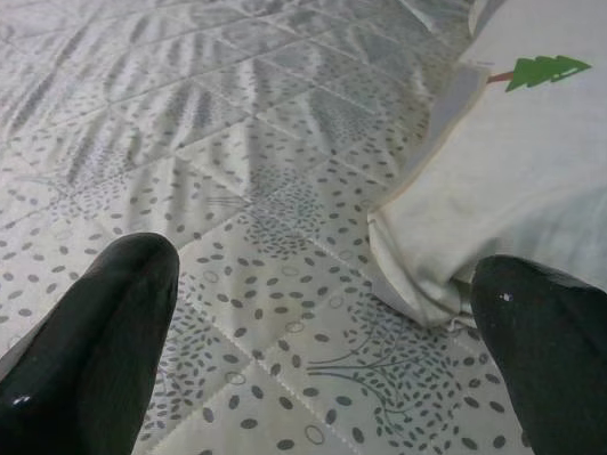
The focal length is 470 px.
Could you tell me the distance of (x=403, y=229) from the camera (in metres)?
0.296

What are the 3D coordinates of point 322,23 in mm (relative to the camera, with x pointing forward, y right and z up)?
(657, 27, 287)

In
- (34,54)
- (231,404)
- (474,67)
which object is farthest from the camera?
(34,54)

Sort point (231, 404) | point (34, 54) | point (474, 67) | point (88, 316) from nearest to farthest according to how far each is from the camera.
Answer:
point (88, 316), point (231, 404), point (474, 67), point (34, 54)

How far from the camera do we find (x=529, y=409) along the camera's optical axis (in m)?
0.082

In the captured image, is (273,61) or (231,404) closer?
(231,404)

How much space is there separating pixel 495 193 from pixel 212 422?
19.8 cm

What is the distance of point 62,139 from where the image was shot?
1.339 feet

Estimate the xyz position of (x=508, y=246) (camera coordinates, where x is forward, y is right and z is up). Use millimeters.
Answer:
(257, 113, -11)

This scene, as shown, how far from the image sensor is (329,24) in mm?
656

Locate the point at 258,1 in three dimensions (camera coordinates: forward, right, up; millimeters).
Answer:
(696, -67, 336)

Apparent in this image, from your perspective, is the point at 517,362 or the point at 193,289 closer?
the point at 517,362

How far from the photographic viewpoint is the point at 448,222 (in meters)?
0.274

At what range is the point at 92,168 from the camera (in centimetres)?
38.5

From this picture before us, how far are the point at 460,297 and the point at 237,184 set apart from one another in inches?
7.72

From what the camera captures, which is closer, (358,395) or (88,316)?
(88,316)

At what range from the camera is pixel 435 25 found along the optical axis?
0.693 m

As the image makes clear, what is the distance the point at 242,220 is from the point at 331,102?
206mm

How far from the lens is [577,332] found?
69mm

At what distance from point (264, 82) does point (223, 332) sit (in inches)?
12.75

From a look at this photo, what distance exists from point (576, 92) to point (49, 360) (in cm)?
30.0

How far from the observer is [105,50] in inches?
21.21

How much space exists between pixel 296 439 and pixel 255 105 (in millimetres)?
339
